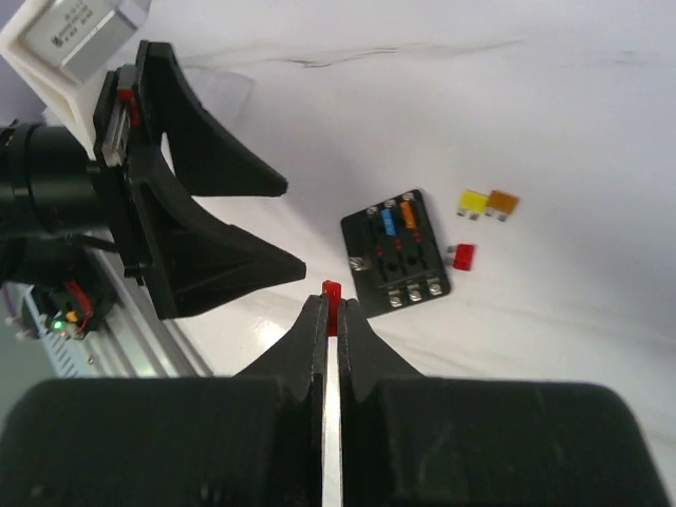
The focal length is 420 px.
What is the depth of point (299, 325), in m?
0.11
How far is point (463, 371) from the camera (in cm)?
28.3
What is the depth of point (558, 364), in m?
0.26
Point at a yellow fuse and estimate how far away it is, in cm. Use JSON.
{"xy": [472, 203], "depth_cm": 30.2}
